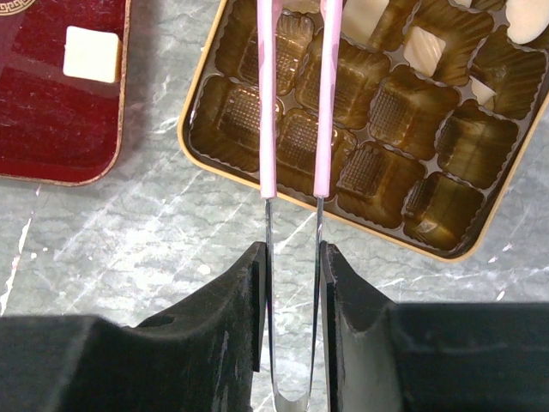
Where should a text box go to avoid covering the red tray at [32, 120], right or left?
Right
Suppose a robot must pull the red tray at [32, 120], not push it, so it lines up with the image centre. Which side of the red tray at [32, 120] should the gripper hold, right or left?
Right
